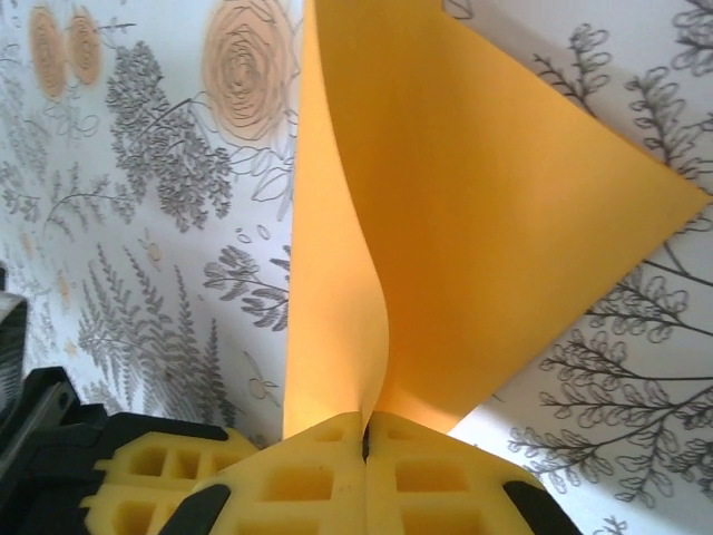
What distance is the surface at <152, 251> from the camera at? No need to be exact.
18 cm.

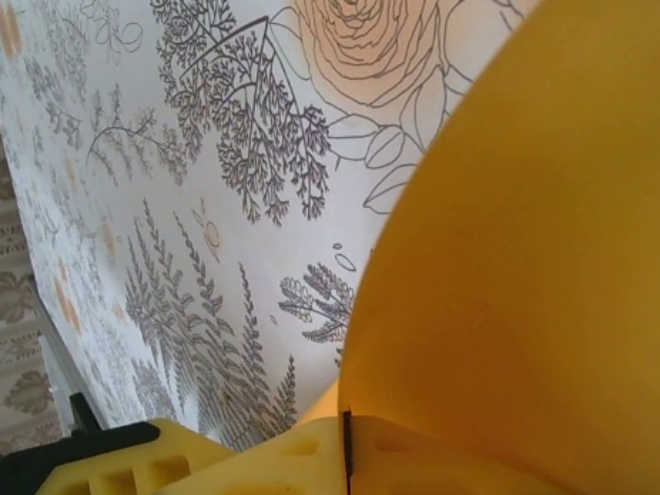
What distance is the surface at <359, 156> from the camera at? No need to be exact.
10 cm.

